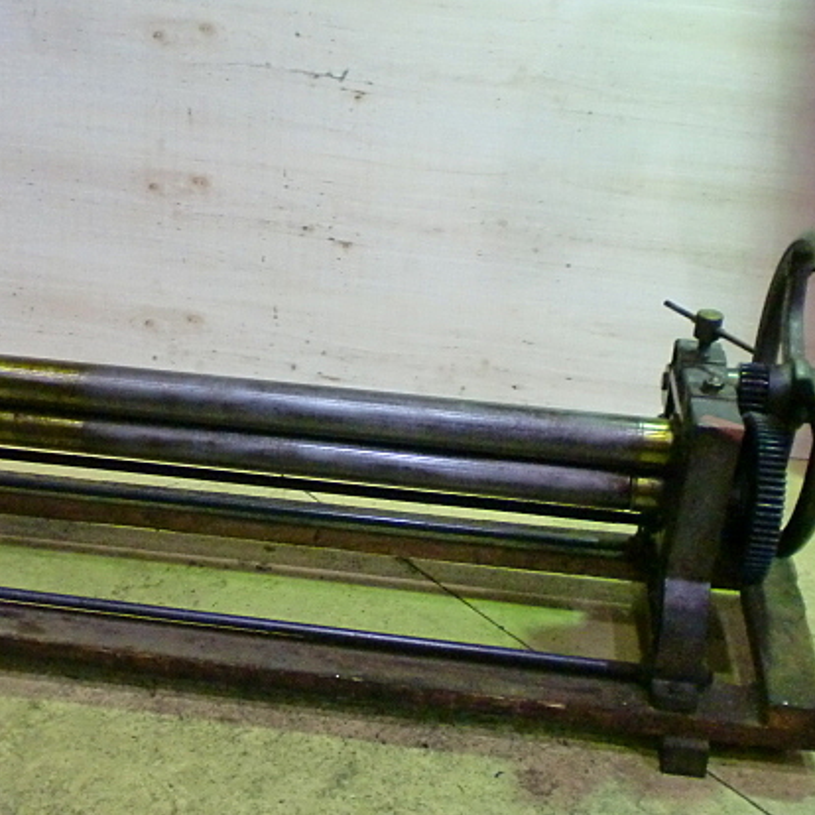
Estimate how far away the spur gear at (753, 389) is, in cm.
160.2
